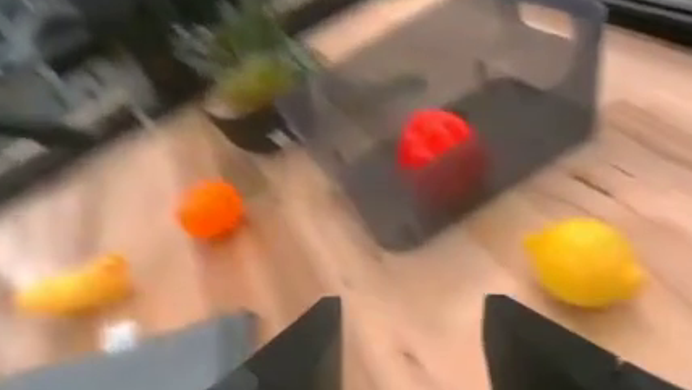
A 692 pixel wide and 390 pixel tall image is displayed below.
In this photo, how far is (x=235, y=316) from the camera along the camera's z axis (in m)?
0.342

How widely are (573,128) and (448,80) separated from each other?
0.128m

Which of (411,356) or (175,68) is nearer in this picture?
(411,356)

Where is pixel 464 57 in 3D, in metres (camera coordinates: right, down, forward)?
(0.098, -0.113, 0.436)

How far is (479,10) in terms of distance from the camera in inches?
16.50

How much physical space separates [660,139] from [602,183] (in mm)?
50

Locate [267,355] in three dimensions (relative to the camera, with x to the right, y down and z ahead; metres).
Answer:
(-0.011, 0.024, 0.077)

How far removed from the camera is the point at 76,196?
23.87 inches

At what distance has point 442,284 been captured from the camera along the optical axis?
310 millimetres

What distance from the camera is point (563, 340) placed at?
0.080 metres

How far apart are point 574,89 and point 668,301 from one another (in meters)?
0.139

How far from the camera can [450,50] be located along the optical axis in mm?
429

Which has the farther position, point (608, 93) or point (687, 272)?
point (608, 93)

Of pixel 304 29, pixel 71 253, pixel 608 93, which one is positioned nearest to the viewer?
pixel 608 93

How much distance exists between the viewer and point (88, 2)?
2.011 feet

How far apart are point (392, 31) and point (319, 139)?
0.325 feet

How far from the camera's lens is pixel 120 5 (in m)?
0.616

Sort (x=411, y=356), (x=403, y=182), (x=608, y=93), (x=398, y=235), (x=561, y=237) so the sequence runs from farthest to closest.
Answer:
1. (x=608, y=93)
2. (x=398, y=235)
3. (x=403, y=182)
4. (x=411, y=356)
5. (x=561, y=237)

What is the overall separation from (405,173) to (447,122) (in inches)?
2.23

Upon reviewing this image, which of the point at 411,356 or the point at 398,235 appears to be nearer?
the point at 411,356

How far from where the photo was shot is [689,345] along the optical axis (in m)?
0.228

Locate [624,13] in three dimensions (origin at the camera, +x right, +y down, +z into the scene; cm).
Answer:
(23.2, -15.0, 43.5)

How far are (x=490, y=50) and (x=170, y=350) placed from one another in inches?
13.23
